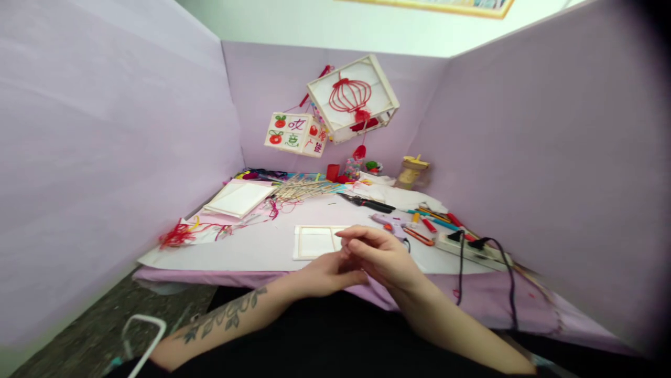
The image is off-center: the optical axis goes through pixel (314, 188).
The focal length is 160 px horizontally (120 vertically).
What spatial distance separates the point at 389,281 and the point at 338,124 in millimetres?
485

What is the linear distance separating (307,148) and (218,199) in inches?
13.97

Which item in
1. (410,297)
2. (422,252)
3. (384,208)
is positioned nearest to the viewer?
(410,297)

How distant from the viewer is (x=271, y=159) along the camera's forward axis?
821 millimetres

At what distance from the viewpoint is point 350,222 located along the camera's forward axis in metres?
0.479

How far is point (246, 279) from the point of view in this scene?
0.318 meters

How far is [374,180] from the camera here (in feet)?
2.419

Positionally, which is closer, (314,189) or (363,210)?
(363,210)

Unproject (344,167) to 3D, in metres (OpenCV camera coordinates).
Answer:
(0.142, -0.134, 0.783)

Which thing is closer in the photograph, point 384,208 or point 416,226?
point 416,226

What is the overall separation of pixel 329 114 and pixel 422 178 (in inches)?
17.91

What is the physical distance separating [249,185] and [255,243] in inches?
11.90

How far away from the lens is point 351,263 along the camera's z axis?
0.279m

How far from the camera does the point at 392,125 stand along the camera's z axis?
0.727m

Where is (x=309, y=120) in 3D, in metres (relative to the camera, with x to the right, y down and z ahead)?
(-0.013, -0.280, 0.508)

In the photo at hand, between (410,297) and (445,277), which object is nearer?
(410,297)

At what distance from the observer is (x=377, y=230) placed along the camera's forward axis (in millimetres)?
230

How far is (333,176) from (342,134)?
9.06 inches

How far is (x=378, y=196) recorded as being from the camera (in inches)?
25.00

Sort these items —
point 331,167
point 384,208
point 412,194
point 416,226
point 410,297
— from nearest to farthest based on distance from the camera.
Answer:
point 410,297
point 416,226
point 384,208
point 412,194
point 331,167

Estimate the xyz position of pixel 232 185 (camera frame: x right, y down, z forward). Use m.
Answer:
(-0.297, -0.017, 0.598)

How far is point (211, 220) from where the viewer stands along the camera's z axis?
0.461 meters

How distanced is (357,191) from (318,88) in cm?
46.8
